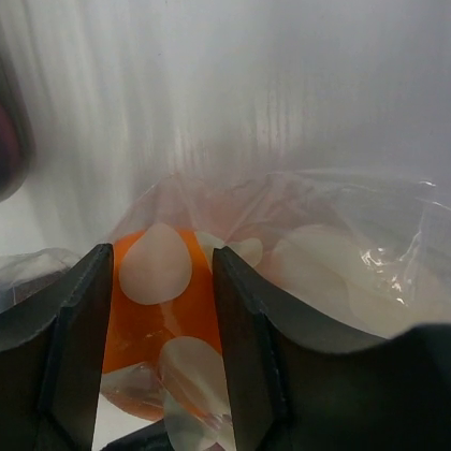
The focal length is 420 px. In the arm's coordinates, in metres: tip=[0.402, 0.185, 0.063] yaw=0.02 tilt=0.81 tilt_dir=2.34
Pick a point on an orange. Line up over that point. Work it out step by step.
Orange: at (178, 306)
Spot straight below the gripper: (169, 247)
Offset right in the picture ≈ 0.009 m
Offset up in the picture ≈ -0.018 m
Picture right, in the arm's axes = (cos(yaw), sin(yaw)) = (cos(0.02), sin(0.02)) = (1.000, 0.020)
Picture up, in the arm's axes = (-sin(yaw), cos(yaw)) = (-0.020, 1.000)
Move = offset right × picture right + offset up × picture up = 0.009 × (1.000, 0.020) + (-0.018) × (-0.020, 1.000) = (0.009, -0.018) m
Target = tip + move = (0.402, 0.185) + (0.009, -0.018) = (0.411, 0.167) m
Length of the move = √(0.009² + (-0.018)²) = 0.02012 m
Already lined up (within 0.02 m)? 0.02012 ≥ 0.02, so no
